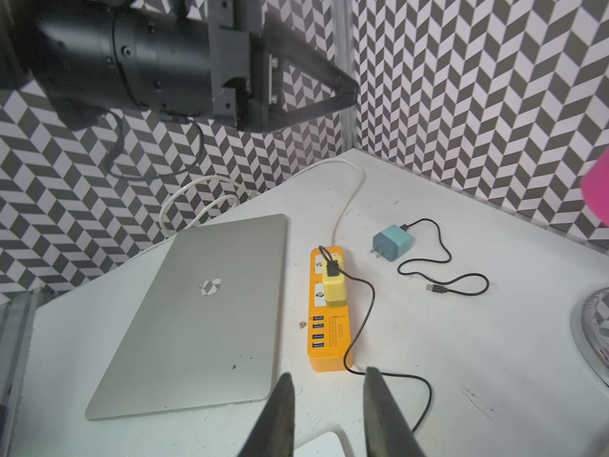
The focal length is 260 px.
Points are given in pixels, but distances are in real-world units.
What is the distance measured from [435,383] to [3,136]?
635 mm

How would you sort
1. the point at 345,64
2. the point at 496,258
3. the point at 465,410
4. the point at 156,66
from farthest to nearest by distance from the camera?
the point at 345,64 > the point at 496,258 > the point at 465,410 > the point at 156,66

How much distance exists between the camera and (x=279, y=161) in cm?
62.8

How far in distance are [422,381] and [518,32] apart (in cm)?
43.1

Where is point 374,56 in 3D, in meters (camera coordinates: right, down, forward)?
(0.147, -0.335, 0.544)

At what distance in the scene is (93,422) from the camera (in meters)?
0.28

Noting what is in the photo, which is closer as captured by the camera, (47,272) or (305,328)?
(305,328)

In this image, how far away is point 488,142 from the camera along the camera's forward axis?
422 mm

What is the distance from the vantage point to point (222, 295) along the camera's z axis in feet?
1.26

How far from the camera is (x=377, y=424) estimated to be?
68mm

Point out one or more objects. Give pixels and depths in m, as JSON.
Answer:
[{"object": "orange power strip", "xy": [329, 340], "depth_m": 0.287}, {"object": "yellow laptop charger", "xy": [335, 286], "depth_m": 0.317}]

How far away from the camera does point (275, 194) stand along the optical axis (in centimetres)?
59.1

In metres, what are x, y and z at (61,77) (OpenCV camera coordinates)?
(-0.142, -0.082, 0.151)

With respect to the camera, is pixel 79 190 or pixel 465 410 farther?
pixel 79 190

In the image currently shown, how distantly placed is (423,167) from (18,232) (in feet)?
2.46

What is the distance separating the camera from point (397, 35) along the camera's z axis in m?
0.48

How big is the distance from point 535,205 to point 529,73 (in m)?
0.18

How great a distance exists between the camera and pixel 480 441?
22.7 centimetres
